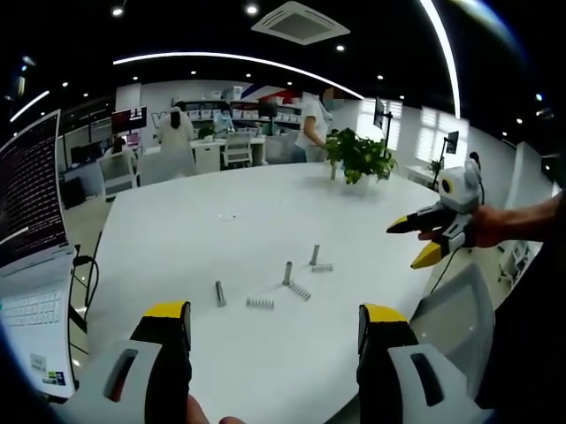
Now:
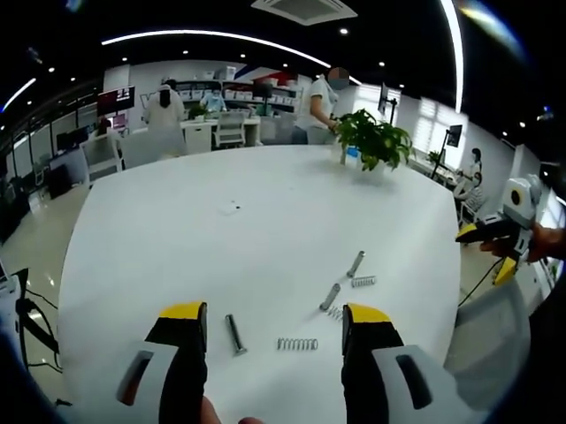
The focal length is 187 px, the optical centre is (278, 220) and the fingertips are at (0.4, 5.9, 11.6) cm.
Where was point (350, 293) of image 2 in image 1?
[311, 277]
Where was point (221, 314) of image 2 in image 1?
[212, 282]
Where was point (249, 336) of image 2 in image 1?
[229, 296]
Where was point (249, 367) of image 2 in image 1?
[226, 314]
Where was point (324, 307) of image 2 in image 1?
[285, 283]
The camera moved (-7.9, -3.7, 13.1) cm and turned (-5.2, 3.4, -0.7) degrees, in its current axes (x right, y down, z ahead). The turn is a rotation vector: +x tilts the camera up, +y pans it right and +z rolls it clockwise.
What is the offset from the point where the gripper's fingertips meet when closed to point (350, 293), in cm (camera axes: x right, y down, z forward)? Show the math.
In image 1: (311, 277)
Lens distortion: too large to triangulate
Estimated depth ≈ 28.8 cm
Right of the camera ≈ 12.4 cm
Down from the camera ≈ 12.6 cm
From the fingertips = (right, down, depth) − fingertips = (12.4, 12.6, 28.8) − (0.4, 5.9, 11.6) = (12.0, 6.7, 17.2) cm
If I closed now, would that point be between the fingertips? no
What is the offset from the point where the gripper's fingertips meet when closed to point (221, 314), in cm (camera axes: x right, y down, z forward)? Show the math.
In image 1: (212, 282)
Lens distortion: too large to triangulate
Estimated depth ≈ 23.3 cm
Right of the camera ≈ -8.1 cm
Down from the camera ≈ 13.4 cm
From the fingertips = (right, down, depth) − fingertips = (-8.1, 13.4, 23.3) − (0.4, 5.9, 11.6) = (-8.5, 7.5, 11.7) cm
If I closed now, would that point be between the fingertips? no
